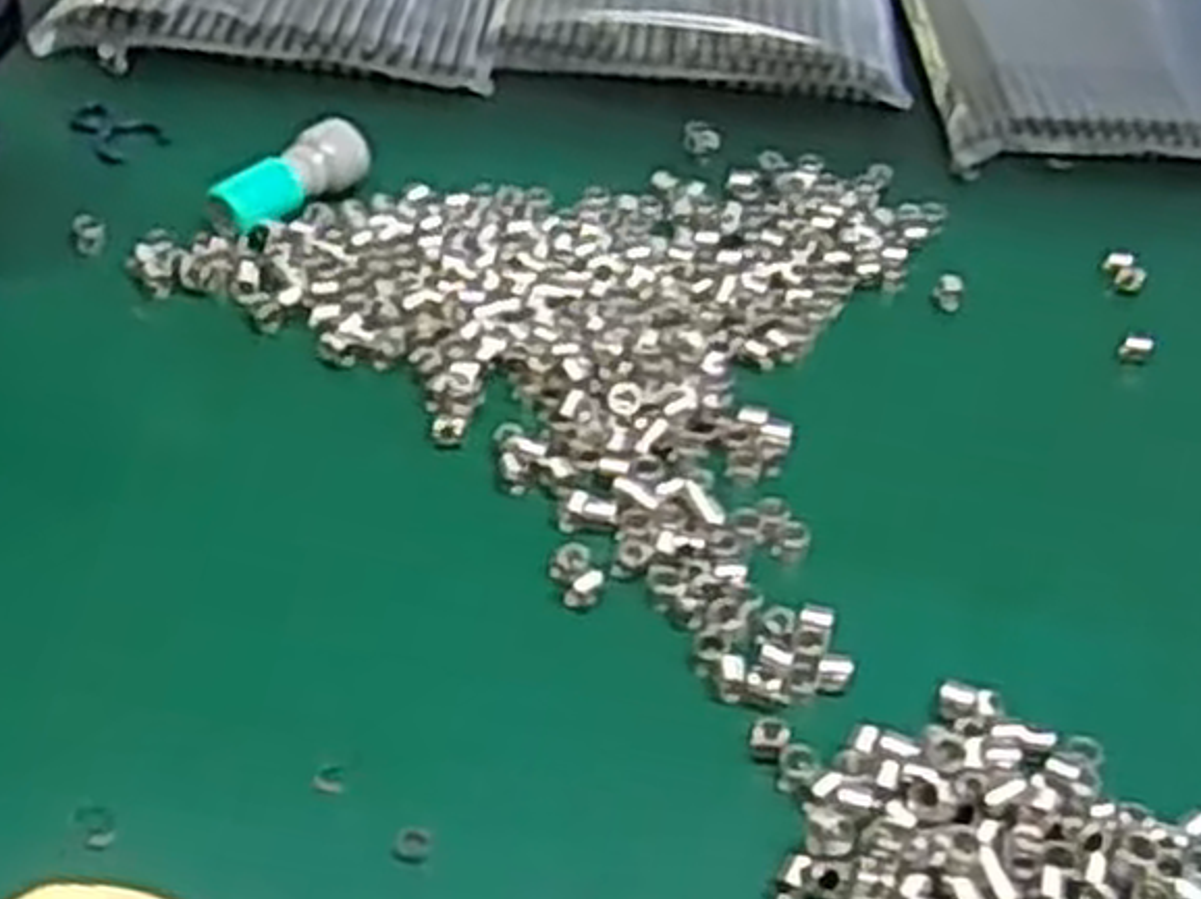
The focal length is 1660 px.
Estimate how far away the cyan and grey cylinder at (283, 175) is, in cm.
60.1
